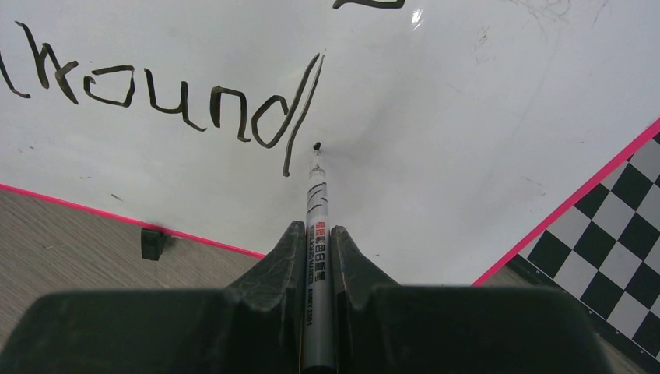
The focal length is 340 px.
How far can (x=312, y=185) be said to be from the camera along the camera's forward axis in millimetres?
164

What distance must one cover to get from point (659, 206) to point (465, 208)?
0.281 meters

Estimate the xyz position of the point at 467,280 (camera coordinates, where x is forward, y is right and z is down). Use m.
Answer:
(0.263, 0.111, 0.070)

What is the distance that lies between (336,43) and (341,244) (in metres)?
0.094

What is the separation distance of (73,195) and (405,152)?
0.251 metres

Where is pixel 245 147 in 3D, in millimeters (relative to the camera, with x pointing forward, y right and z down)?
(203, -48, -26)

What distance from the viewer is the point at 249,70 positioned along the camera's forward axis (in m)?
0.169

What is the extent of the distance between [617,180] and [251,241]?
1.185ft

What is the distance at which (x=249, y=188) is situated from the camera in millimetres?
226

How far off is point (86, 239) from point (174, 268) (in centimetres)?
7.8

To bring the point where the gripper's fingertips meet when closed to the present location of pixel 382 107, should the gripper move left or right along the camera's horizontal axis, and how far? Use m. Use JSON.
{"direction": "right", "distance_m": 0.032}

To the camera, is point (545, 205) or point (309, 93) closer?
point (309, 93)

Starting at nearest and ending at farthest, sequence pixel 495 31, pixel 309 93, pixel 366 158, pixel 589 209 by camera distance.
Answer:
pixel 495 31 → pixel 309 93 → pixel 366 158 → pixel 589 209

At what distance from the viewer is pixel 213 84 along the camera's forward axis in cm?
17.7

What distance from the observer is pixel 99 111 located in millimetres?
199

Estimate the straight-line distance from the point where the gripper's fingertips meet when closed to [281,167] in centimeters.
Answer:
7.3

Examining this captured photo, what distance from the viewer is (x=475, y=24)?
14.2cm

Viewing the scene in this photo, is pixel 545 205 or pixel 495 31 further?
pixel 545 205

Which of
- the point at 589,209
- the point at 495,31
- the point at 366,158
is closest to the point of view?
the point at 495,31

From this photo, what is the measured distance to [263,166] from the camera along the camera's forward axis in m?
0.211

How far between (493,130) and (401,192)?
0.063 metres

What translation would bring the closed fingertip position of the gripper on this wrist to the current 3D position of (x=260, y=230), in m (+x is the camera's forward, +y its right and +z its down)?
(0.106, -0.047, 0.011)

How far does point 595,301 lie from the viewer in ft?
1.074

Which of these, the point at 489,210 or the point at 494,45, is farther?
the point at 489,210

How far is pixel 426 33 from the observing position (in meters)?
0.147

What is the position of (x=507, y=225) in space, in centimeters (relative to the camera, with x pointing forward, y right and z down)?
(21.8, 11.8, 2.2)

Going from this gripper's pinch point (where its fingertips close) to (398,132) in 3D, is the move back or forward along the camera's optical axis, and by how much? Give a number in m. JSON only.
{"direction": "forward", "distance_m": 0.033}
